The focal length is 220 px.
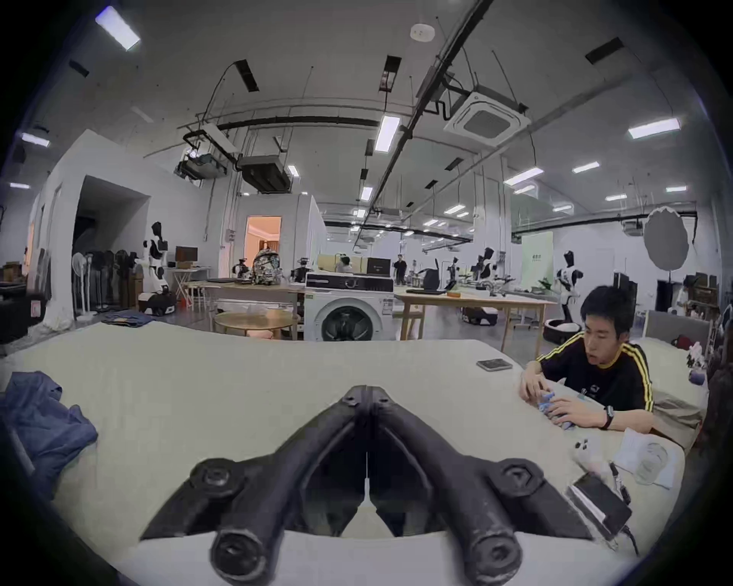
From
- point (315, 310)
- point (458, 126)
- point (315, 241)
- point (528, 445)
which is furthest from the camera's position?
point (315, 241)

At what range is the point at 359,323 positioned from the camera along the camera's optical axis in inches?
59.18

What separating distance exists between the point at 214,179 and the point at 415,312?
6.52 meters

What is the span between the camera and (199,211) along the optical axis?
15.184 ft

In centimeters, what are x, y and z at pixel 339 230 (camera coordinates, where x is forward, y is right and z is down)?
(855.9, -107.5, -256.9)

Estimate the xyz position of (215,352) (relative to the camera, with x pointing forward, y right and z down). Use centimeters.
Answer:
(64.9, -55.1, 21.7)

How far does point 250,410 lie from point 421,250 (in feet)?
28.45

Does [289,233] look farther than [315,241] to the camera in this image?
No

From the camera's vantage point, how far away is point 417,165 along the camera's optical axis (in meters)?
7.37

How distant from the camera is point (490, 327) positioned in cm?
385.2

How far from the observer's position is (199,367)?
0.52m

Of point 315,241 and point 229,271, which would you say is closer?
point 229,271

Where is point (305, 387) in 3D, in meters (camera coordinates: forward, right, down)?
(0.532, -0.164, 0.254)

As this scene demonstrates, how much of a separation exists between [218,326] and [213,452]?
1.68m

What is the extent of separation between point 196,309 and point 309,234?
4.06 metres

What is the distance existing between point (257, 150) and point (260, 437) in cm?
812.3

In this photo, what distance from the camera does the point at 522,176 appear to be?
144.16 inches

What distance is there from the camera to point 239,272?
318.6 centimetres

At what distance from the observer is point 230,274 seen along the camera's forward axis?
18.647ft

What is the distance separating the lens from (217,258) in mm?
5021

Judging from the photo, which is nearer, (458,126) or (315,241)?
(458,126)

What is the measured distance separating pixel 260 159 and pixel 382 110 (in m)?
3.07

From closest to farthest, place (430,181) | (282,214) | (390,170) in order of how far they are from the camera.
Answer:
1. (390,170)
2. (282,214)
3. (430,181)
